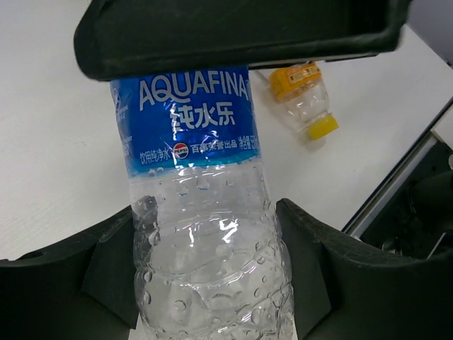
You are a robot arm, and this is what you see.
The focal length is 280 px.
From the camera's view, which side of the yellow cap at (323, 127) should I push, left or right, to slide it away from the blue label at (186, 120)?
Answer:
Left
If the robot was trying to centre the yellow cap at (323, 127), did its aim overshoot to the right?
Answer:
No
